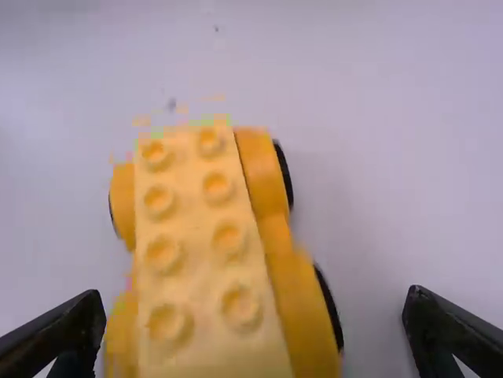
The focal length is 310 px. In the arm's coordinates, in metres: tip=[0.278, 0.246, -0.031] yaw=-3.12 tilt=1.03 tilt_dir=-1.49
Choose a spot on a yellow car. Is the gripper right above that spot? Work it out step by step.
Yellow car: pixel (220, 244)
Where the gripper would land: (254, 305)
Offset right in the picture ~ -0.005 m
Offset up in the picture ~ 0.008 m
Picture right, in the arm's axes = (cos(yaw), sin(yaw)) = (cos(-3.12), sin(-3.12)) = (-1.000, -0.022)
Picture up, in the arm's axes = (-sin(yaw), cos(yaw)) = (0.022, -1.000)
Move = offset right * picture right + offset up * picture up = -0.005 * (-1.000, -0.022) + 0.008 * (0.022, -1.000) = (0.005, -0.008) m
Goal = tip + move = (0.278, 0.246) + (0.005, -0.008) = (0.283, 0.238) m
Length of the move = sqrt(0.005**2 + (-0.008)**2) = 0.009 m
Lined up (within 0.02 m)? 0.009 < 0.02, so yes
